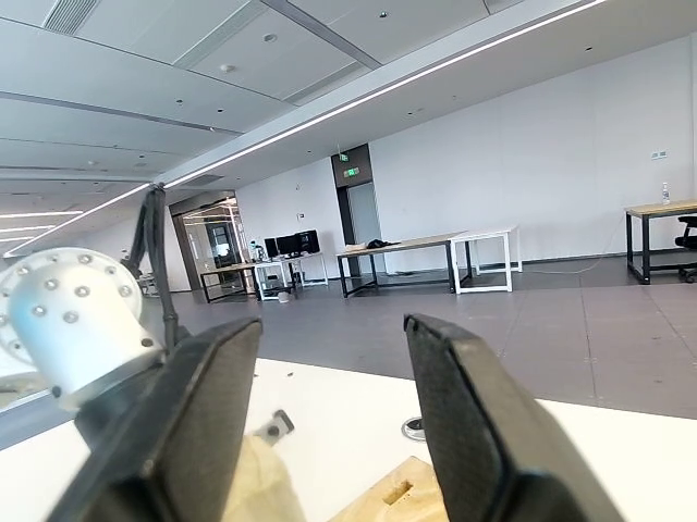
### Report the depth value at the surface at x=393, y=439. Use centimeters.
39.7

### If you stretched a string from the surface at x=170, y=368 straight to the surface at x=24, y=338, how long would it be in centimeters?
17.7

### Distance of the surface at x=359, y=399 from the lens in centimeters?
49.4

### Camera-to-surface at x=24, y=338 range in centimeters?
17.6

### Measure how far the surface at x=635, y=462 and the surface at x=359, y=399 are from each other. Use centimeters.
31.4

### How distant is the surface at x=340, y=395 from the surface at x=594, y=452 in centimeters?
32.0

